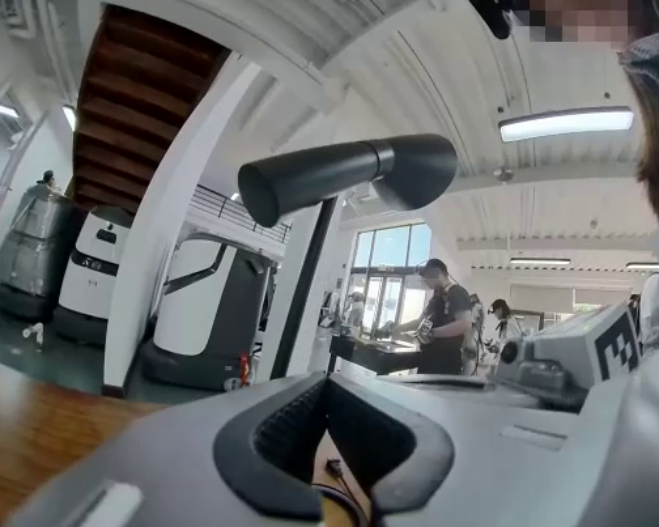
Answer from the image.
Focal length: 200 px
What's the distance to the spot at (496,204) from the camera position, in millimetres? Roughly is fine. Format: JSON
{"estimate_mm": 2384}
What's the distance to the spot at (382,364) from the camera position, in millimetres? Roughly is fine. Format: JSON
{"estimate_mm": 1124}
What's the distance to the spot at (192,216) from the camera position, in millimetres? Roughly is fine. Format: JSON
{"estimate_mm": 5133}
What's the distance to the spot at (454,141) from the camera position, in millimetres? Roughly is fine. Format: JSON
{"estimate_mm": 1702}
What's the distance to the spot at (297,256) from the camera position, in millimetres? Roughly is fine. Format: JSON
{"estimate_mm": 1102}
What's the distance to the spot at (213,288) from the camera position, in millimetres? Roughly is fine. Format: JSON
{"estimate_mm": 1129}
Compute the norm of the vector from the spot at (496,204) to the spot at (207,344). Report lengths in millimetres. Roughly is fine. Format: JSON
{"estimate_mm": 3757}
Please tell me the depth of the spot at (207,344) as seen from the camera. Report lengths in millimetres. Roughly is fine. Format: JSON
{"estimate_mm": 1057}
